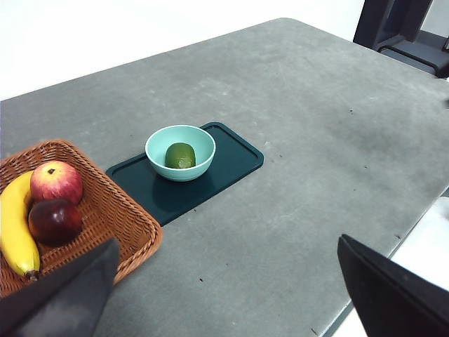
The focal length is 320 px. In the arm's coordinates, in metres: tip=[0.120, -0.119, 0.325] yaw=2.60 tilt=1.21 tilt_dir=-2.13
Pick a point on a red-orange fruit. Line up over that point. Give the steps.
Red-orange fruit: pixel (56, 181)
Spot straight below the gripper: below the picture
Gap right in the picture ≈ -0.241 m
Gap up in the picture ≈ 0.259 m
Picture right, in the arm's axes = (cos(yaw), sin(yaw)) = (cos(2.60), sin(2.60)) = (-0.857, 0.516)
Picture up, in the arm's axes = (-sin(yaw), cos(yaw)) = (-0.516, -0.857)
Move = gap right · picture right + gap up · picture up = -0.241 · (-0.857, 0.516) + 0.259 · (-0.516, -0.857) = (0.073, -0.346) m
New position = tip + move = (0.120, -0.119) + (0.073, -0.346) = (0.193, -0.465) m
Length of the move = √(0.073² + (-0.346)²) = 0.354 m
Lined up to begin with (within 0.02 m)? 0.354 ≥ 0.02, so no
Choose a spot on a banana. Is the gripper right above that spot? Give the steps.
Banana: pixel (15, 225)
Spot straight below the gripper: below the picture
Gap right in the picture ≈ -0.282 m
Gap up in the picture ≈ 0.200 m
Picture right, in the arm's axes = (cos(yaw), sin(yaw)) = (cos(2.60), sin(2.60)) = (-0.857, 0.516)
Picture up, in the arm's axes = (-sin(yaw), cos(yaw)) = (-0.516, -0.857)
Move = gap right · picture right + gap up · picture up = -0.282 · (-0.857, 0.516) + 0.200 · (-0.516, -0.857) = (0.138, -0.317) m
New position = tip + move = (0.120, -0.119) + (0.138, -0.317) = (0.258, -0.436) m
Length of the move = √(0.138² + (-0.317)²) = 0.346 m
Lined up (within 0.02 m)? 0.346 ≥ 0.02, so no
